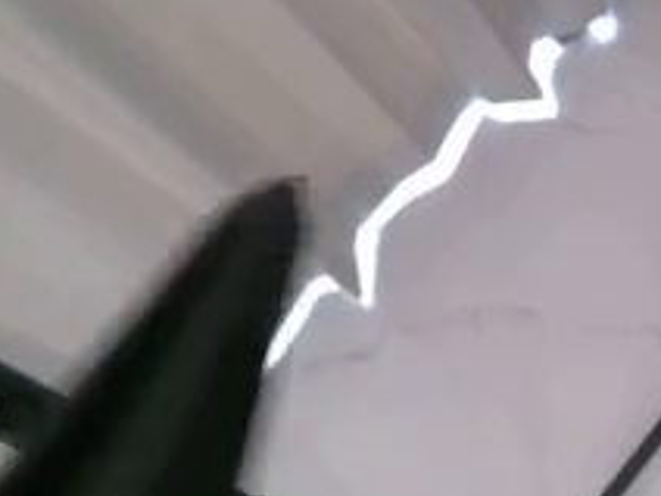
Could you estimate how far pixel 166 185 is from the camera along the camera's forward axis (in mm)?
1430

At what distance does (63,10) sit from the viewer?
1258mm

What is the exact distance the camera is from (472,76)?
5.183 ft

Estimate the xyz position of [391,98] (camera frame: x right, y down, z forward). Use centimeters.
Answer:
(9.8, -22.5, 154.6)

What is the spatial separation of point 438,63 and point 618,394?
608mm

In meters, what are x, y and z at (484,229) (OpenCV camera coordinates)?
(0.235, -0.028, 1.513)

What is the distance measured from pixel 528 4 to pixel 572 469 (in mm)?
734

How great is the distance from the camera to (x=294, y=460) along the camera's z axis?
59.26 inches

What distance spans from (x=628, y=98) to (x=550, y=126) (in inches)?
5.19

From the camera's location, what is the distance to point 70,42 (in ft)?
4.19

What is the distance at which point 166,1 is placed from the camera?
1.32 metres

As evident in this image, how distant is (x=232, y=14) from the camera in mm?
1369

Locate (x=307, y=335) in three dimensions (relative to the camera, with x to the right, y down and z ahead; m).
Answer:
(-0.025, 0.134, 1.621)

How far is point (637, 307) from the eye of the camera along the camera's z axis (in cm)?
127.7

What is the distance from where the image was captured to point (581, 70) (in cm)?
156.9

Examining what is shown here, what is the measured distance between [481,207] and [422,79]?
0.22 m

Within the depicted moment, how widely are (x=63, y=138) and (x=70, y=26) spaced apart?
0.14m
